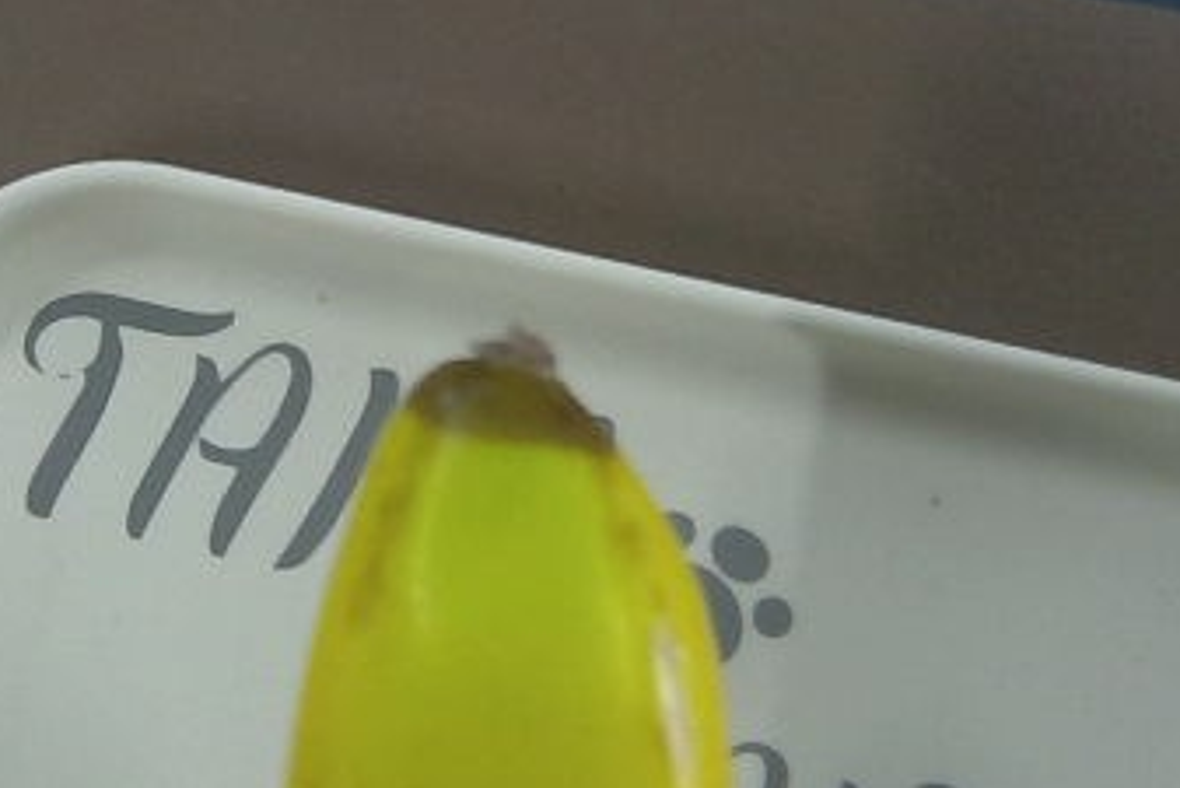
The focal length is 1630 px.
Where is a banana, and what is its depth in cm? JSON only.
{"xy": [512, 779], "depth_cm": 12.1}
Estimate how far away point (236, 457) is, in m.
0.21
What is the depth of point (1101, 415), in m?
0.20
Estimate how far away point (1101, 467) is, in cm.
20.4
